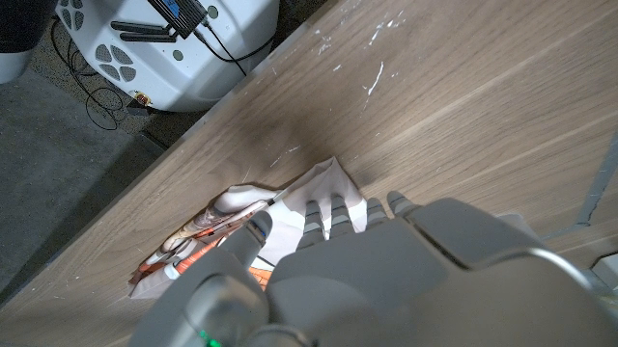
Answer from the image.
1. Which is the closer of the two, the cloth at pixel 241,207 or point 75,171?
the cloth at pixel 241,207
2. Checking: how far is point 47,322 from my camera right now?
40.0 centimeters
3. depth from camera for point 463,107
18.0 centimeters
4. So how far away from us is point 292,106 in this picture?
16.6 centimeters
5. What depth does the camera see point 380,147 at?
20.1 centimeters
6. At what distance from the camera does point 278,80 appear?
15.2 centimeters
